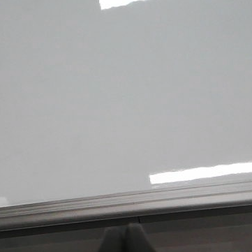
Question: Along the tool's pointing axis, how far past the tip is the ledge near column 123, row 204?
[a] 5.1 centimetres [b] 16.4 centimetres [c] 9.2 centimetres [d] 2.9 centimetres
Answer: [b]

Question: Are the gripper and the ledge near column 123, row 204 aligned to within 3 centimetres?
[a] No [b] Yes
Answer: [a]

